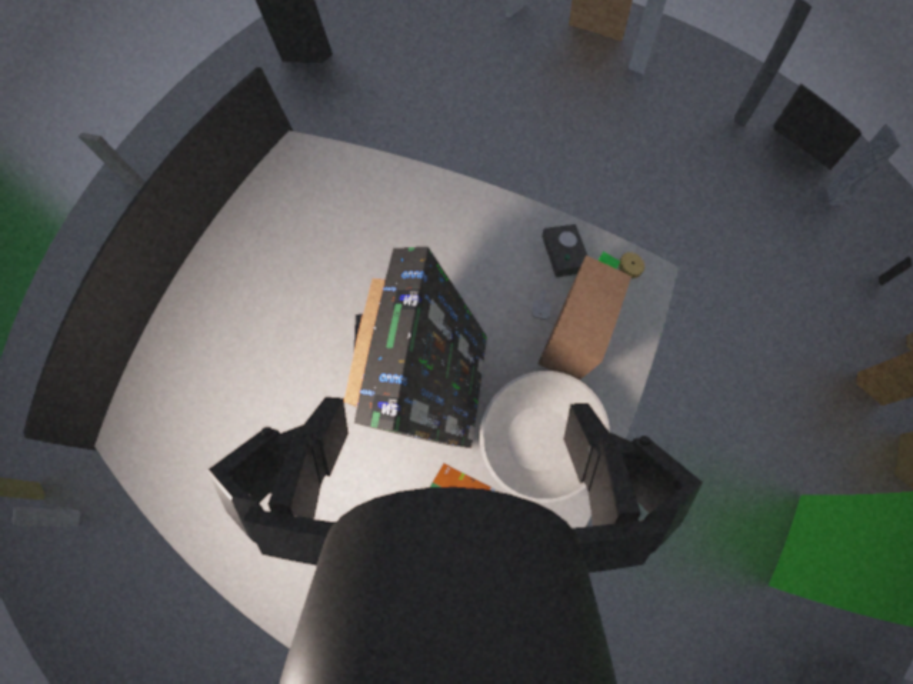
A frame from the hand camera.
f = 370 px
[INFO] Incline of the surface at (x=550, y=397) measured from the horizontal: 42 degrees
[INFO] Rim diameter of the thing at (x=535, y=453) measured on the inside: 16.0 cm
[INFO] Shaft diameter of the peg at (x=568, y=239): 2.9 cm
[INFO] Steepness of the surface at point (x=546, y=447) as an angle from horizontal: 0 degrees
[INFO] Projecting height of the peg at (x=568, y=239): 0.6 cm
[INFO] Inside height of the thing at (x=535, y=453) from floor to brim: 5.8 cm
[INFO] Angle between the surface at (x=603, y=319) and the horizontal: 0 degrees
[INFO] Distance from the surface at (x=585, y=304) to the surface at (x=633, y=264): 20.6 cm
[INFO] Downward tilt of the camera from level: 72 degrees
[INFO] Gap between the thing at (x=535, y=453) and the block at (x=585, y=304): 1.4 cm
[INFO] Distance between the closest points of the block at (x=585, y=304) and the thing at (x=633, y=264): 7.9 cm
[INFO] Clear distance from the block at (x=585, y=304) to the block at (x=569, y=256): 3.3 cm
